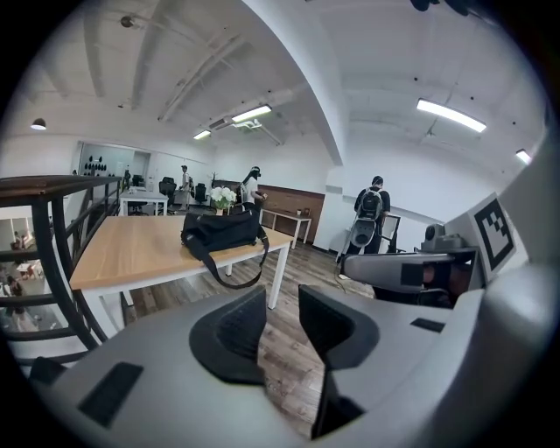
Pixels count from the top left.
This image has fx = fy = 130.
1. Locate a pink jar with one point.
no pink jar visible
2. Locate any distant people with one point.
x=254, y=182
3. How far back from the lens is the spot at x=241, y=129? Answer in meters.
3.41 meters
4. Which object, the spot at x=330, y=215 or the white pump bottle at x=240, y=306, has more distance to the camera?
not in frame
